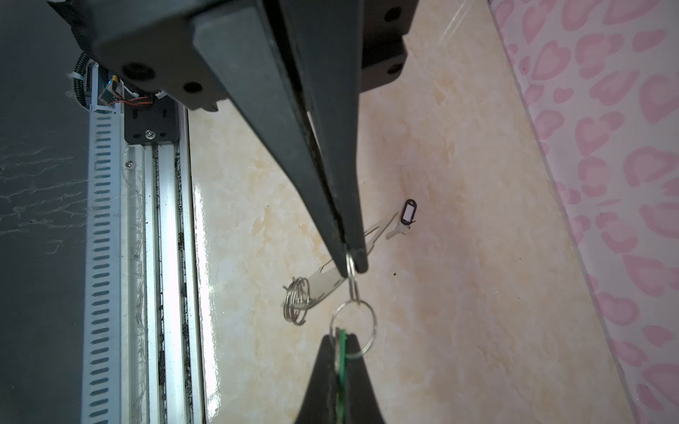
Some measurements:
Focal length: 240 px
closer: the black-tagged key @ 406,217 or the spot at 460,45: The black-tagged key @ 406,217
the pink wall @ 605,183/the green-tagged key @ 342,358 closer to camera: The green-tagged key
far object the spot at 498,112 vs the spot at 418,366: The spot at 498,112
